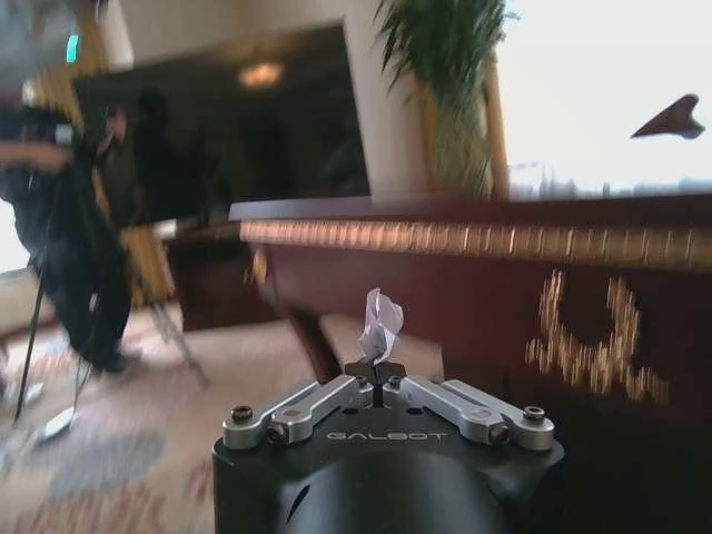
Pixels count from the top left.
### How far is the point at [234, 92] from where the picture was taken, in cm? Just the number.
240.6

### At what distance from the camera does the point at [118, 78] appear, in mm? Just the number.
2417

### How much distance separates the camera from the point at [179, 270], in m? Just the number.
2.575

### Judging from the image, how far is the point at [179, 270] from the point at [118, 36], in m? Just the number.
1.665

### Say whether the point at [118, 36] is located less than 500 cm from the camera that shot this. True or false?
True

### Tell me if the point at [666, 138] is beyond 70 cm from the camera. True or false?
True

